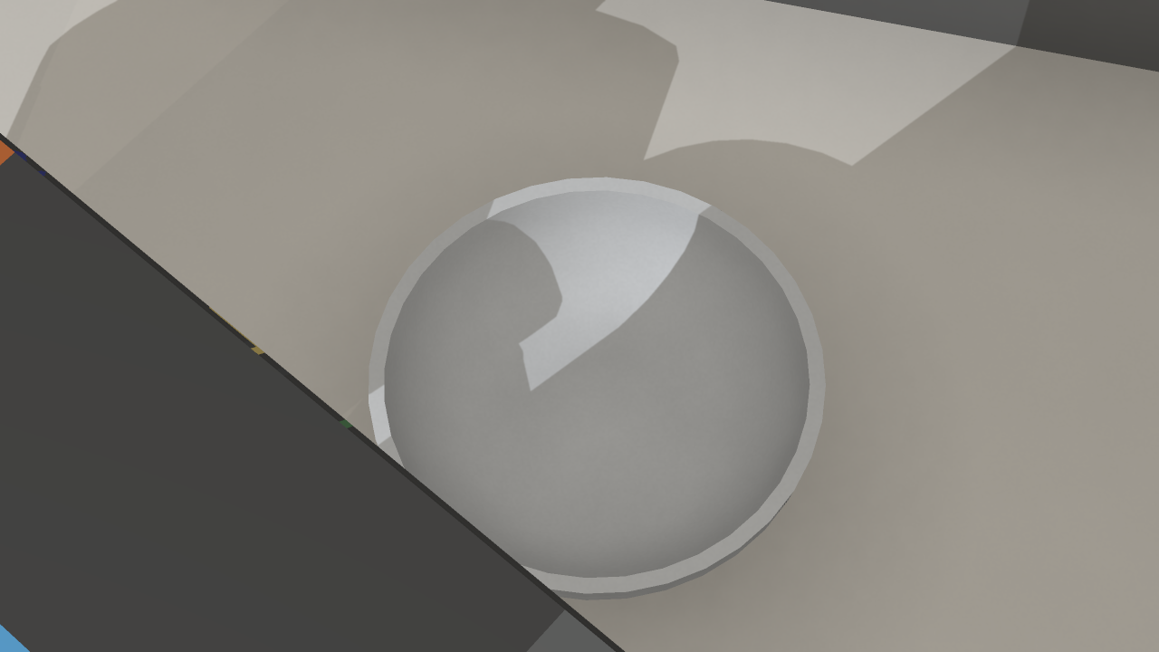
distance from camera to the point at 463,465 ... 18 inches
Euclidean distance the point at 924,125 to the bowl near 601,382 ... 4 inches
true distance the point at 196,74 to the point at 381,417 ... 4 inches
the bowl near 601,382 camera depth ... 18 inches
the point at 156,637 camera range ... 9 inches
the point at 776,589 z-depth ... 17 inches
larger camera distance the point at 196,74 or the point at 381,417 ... the point at 196,74
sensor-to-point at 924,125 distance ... 19 inches
